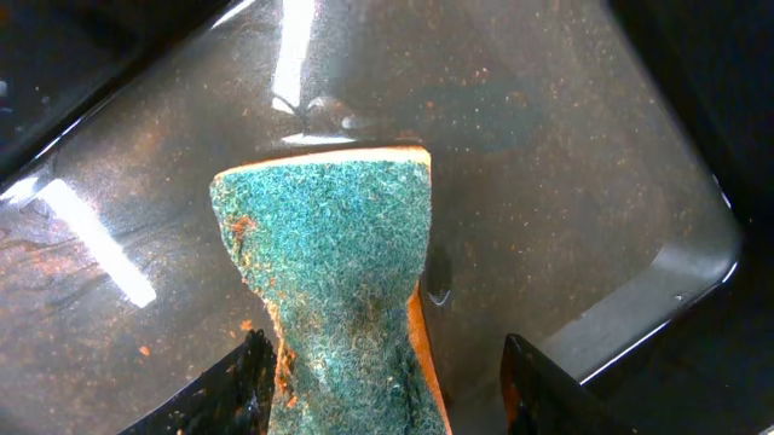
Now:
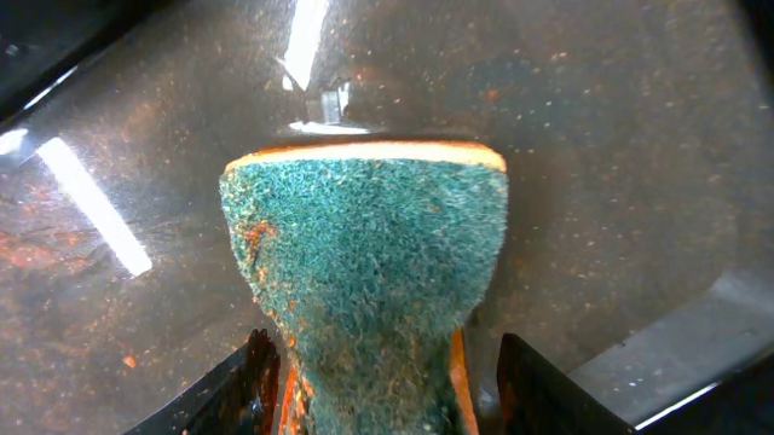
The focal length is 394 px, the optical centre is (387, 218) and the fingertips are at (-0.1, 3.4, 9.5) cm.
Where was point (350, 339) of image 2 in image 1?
[317, 303]
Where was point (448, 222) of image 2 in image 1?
[387, 207]
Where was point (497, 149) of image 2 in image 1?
[432, 149]
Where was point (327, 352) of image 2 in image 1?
[301, 316]
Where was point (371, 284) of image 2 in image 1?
[331, 258]
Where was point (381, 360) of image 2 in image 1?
[344, 320]
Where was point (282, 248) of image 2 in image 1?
[260, 235]
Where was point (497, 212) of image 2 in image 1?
[422, 195]
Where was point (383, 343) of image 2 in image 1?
[345, 306]
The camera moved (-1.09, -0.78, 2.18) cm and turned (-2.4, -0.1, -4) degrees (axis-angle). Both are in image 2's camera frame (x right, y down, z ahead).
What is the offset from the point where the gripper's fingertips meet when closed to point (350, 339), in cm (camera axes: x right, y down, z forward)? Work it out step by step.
Match in image 1: (317, 303)
Lens distortion: small
With the camera's turn undone = (317, 303) rotated by (2.4, 0.1, 4) degrees = (313, 281)
Shift in y = 281 - 339 = -58 px
Pixels from centre = 281 - 218 = 63 px
Depth = (focal length · move down - pixels from centre · move ahead) / shift = (394 · (-0.78) - 63 · 2.18) / (-58) = (-307.32 - 137.34) / (-58) = -444.66 / (-58) = 7.7 cm
Right of the camera = (x - centre x) · depth / focal length = (350 - 387) · 7.7 / 394 = -0.7 cm
Down from the camera = (y - centre y) · depth / focal length = (339 - 218) · 7.7 / 394 = 2.4 cm
Offset = (right, down, depth) - fingertips = (-0.7, 2.4, 7.7) - (-0.1, 3.4, 9.5) = (-0.6, -1.0, -1.8) cm
Between the fingers? maybe
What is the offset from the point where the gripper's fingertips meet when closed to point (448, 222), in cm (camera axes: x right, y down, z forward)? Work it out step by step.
Match in image 1: (387, 207)
Lens distortion: small
With the camera's turn undone = (387, 207) rotated by (2.4, 0.1, 4) degrees = (389, 191)
Shift in x = 389 - 448 = -59 px
Pixels from centre = 389 - 387 = 2 px
Depth = (focal length · move right - pixels from centre · move ahead) / shift = (394 · (-1.09) - 2 · 2.18) / (-59) = (-429.46 - 4.36) / (-59) = -433.82 / (-59) = 7.4 cm
Right of the camera = (x - centre x) · depth / focal length = (448 - 387) · 7.4 / 394 = 1.1 cm
Down from the camera = (y - centre y) · depth / focal length = (222 - 218) · 7.4 / 394 = 0.1 cm
Offset = (right, down, depth) - fingertips = (1.1, 0.1, 7.4) - (-0.1, 3.4, 9.5) = (1.2, -3.3, -2.1) cm
Between the fingers? no
